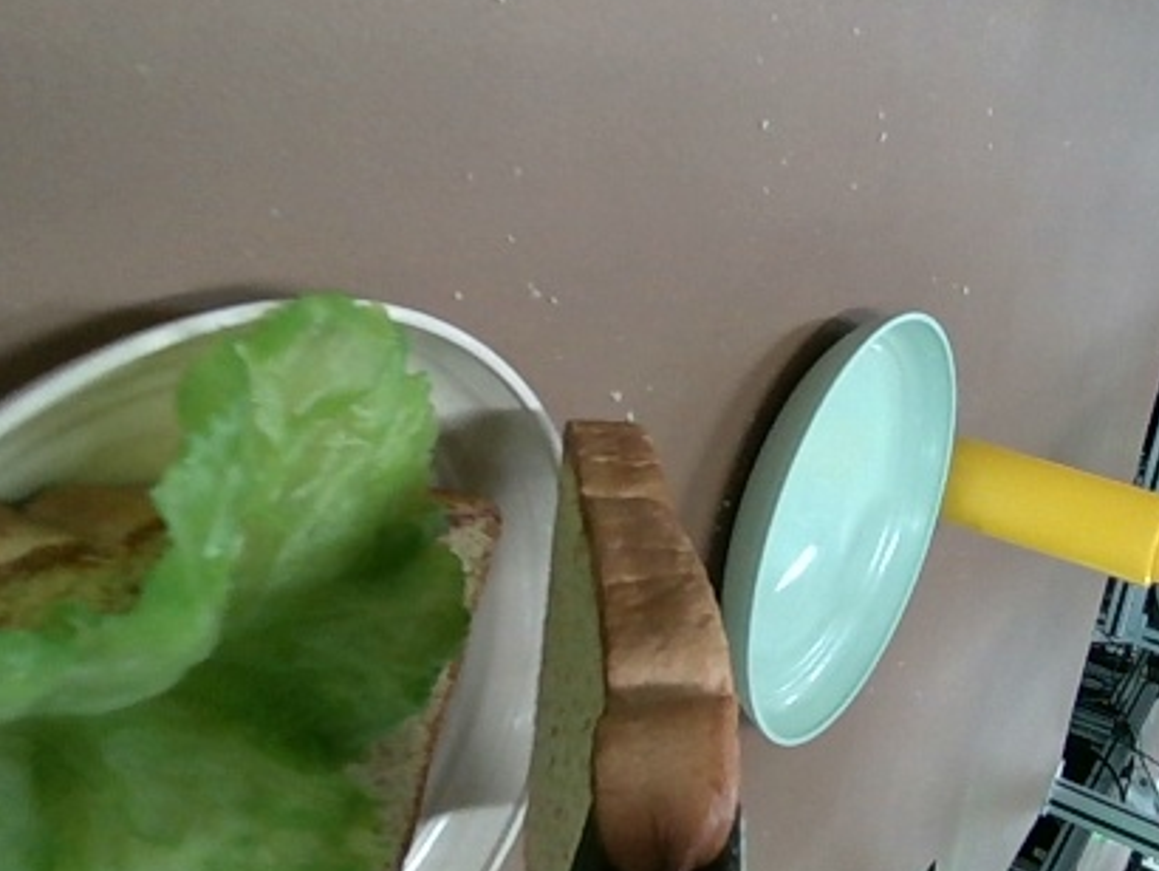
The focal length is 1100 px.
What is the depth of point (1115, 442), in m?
1.227
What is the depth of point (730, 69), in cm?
35.0
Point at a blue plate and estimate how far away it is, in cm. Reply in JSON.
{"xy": [849, 476], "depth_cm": 52.1}
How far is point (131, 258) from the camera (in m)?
0.199
